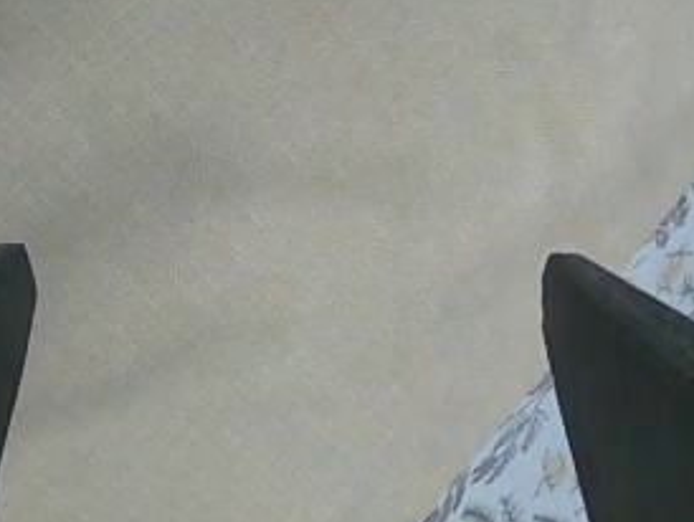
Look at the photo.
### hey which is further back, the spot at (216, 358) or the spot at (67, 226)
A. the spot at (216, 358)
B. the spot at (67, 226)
A.

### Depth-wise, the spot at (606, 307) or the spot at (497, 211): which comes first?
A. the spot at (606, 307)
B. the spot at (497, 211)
A.

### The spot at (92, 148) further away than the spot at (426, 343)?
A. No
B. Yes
A.

